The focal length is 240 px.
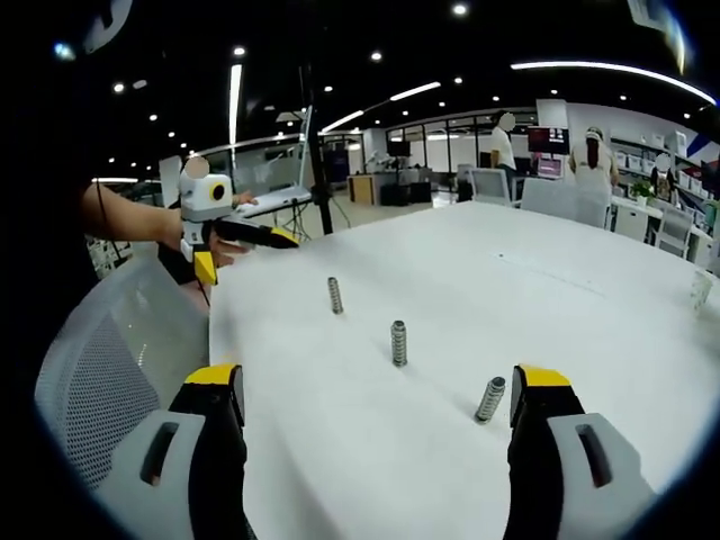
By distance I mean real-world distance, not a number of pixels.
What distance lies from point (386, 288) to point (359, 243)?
274 millimetres

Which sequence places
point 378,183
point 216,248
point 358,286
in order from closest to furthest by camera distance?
1. point 216,248
2. point 358,286
3. point 378,183

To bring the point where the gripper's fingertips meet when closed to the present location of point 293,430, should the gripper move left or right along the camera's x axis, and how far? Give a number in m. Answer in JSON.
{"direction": "left", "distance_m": 0.076}

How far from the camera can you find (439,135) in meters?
5.410

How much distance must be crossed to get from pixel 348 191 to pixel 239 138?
3.239m

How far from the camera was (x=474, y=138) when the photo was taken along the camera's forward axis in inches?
198.44

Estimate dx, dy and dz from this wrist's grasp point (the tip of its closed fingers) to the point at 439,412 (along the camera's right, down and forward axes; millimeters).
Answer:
(61, 75, 60)

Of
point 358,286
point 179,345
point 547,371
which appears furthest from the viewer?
point 358,286

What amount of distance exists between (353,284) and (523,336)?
30.5 cm

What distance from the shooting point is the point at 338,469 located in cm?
14.0

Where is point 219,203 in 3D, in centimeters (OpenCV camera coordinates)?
(-21.8, -9.1, 28.9)

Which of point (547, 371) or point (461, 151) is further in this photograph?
point (461, 151)

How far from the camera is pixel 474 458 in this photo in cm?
13.2

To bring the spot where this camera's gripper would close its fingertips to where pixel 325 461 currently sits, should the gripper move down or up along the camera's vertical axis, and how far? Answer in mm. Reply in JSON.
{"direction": "down", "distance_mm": 102}

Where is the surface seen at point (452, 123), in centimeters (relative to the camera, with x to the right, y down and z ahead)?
(216.4, -371.7, 514.5)

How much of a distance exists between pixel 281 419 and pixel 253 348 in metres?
0.132

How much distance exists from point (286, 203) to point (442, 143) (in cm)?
610.8

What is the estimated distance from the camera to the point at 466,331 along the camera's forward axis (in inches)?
11.33

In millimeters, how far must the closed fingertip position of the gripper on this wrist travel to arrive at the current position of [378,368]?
135

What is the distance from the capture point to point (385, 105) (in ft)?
16.589

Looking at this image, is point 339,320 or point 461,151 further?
point 461,151

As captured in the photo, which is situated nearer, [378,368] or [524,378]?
[524,378]

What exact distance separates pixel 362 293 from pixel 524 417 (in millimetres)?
343

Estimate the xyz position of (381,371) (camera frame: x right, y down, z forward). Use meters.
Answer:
(0.013, 0.117, 0.244)

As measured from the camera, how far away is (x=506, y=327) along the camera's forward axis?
0.911 feet

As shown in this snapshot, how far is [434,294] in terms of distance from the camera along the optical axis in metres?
0.385

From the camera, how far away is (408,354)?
26.4cm
